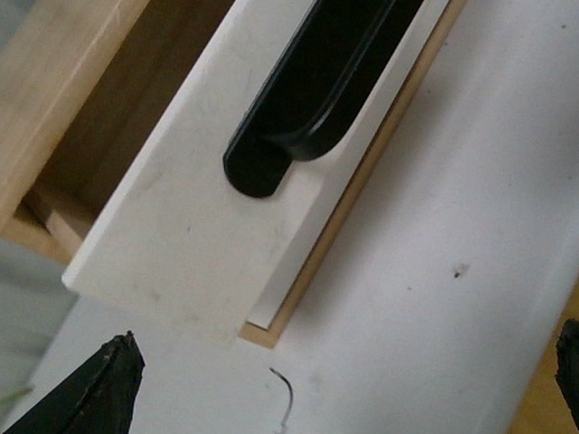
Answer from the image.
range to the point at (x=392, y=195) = 36 centimeters
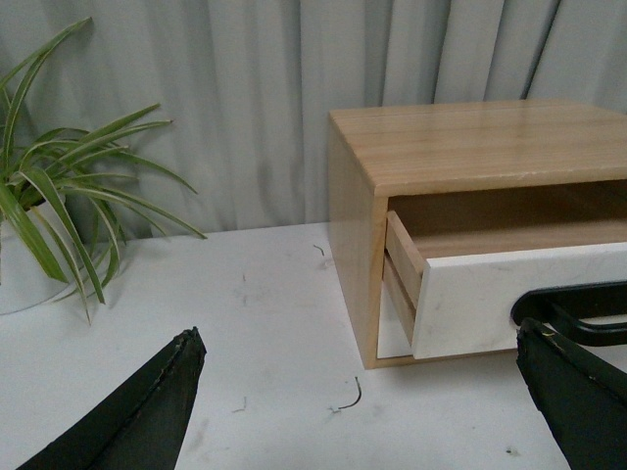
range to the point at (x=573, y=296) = 24 centimeters
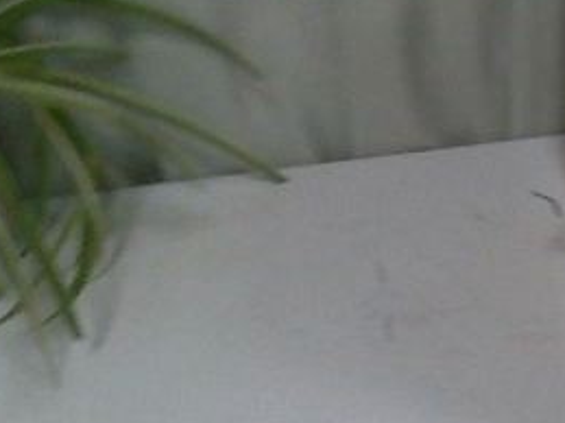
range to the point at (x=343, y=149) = 65 centimeters
